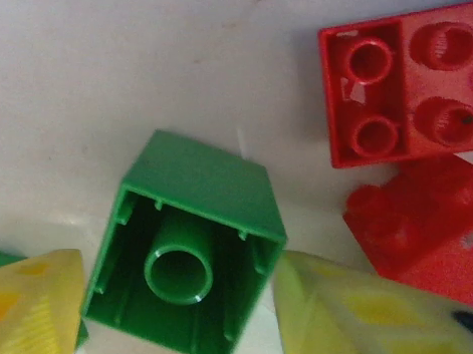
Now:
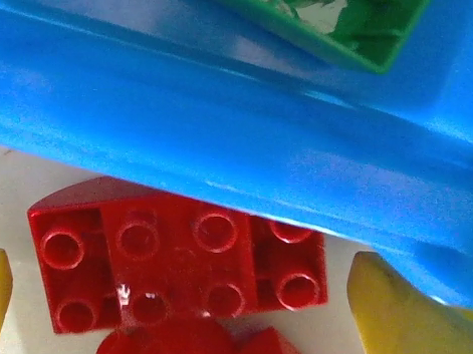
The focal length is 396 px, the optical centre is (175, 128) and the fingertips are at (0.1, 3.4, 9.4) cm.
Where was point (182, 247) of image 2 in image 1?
out of view
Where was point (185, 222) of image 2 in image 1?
out of view
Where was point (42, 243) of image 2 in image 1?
[347, 55]
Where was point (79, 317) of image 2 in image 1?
[376, 138]
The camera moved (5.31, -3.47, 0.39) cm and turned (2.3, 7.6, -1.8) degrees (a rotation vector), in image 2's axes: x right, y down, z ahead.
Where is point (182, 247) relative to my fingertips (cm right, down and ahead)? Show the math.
Match in image 1: out of view, so can't triangulate
Depth ≈ 8.5 cm
Right of the camera = (x - centre x) * depth / focal length = (182 - 175) * 8.5 / 396 = 0.2 cm
Down from the camera = (y - centre y) * depth / focal length = (247 - 128) * 8.5 / 396 = 2.6 cm
From the fingertips = (right, down, depth) - fingertips = (0.2, 2.6, 8.5) - (0.1, 3.4, 9.4) = (0.1, -0.8, -0.9) cm
Would the fingertips close on that exact spot? maybe
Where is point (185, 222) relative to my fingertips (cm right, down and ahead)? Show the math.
Match in image 1: out of view, so can't triangulate
Depth ≈ 8.4 cm
Right of the camera = (x - centre x) * depth / focal length = (185 - 175) * 8.4 / 396 = 0.2 cm
Down from the camera = (y - centre y) * depth / focal length = (222 - 128) * 8.4 / 396 = 2.0 cm
From the fingertips = (right, down, depth) - fingertips = (0.2, 2.0, 8.4) - (0.1, 3.4, 9.4) = (0.1, -1.4, -1.0) cm
Would the fingertips close on that exact spot? maybe
